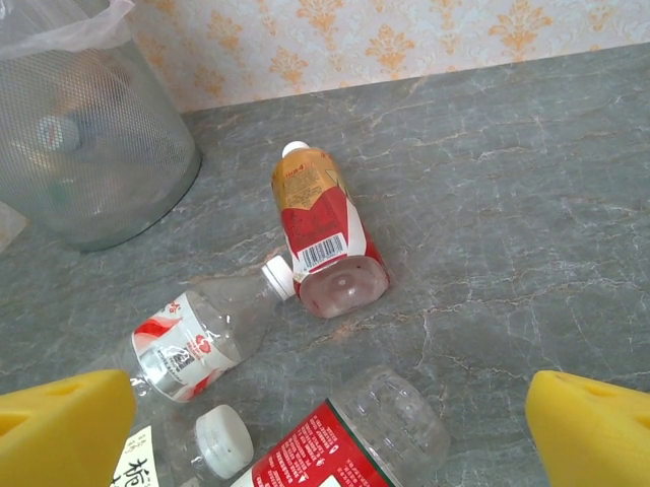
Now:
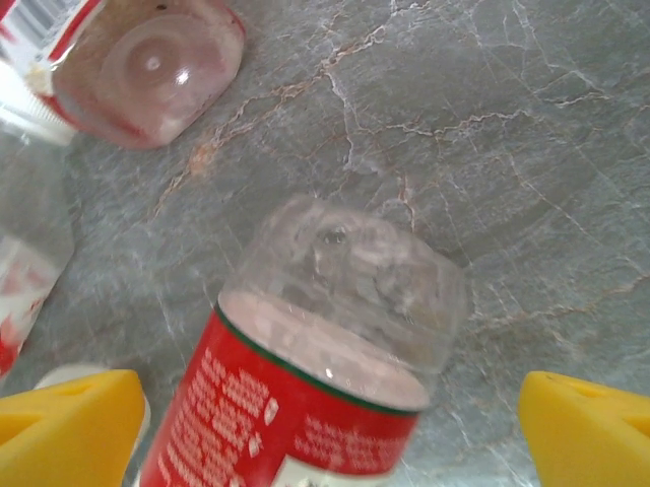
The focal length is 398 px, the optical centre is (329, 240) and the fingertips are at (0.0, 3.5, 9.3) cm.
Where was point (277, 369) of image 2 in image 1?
[345, 432]
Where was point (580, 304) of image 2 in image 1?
out of view
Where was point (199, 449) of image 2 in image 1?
[293, 455]
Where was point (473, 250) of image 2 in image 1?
[471, 444]
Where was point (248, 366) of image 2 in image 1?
[332, 426]
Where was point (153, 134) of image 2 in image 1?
[324, 311]
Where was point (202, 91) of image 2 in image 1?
[357, 301]
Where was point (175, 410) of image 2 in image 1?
[287, 437]
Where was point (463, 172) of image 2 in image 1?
[479, 397]
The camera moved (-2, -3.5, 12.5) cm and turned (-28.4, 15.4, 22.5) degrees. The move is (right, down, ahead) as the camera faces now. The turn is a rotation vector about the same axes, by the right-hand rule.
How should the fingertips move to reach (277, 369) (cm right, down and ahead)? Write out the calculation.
Same point in image 1: (345, 432)
Lens distortion: small
Without the rotation = (345, 432) rotated by (28.4, -15.4, -22.5) degrees = (270, 228)
Parallax in y = 228 − 369 = -141 px
Pixels from centre = 228 − 240 = -12 px
Depth = (focal length × move down − pixels from centre × move ahead) / parallax = (398 × (-3.5) − (-12) × 12.5) / (-141) = (-1393 − (-150)) / (-141) = -1243 / (-141) = 8.8 cm
Right of the camera = (x − centre x) × depth / focal length = (277 − 329) × 8.8 / 398 = -1.1 cm
Down from the camera = (y − centre y) × depth / focal length = (369 − 240) × 8.8 / 398 = 2.9 cm
From the fingertips = (right, down, depth) − fingertips = (-1.1, 2.9, 8.8) − (0.0, 3.5, 9.3) = (-1.1, -0.6, -0.5) cm
If I closed now, would that point be between the fingertips? yes
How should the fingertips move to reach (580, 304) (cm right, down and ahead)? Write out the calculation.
Same point in image 1: out of view, so can't triangulate
Estimated depth ≈ 12.9 cm
Right of the camera = (x − centre x) × depth / focal length = (580 − 329) × 12.9 / 398 = 8.1 cm
Down from the camera = (y − centre y) × depth / focal length = (304 − 240) × 12.9 / 398 = 2.1 cm
From the fingertips = (right, down, depth) − fingertips = (8.1, 2.1, 12.9) − (0.0, 3.5, 9.3) = (8.1, -1.4, 3.6) cm
If I closed now, would that point be between the fingertips? no
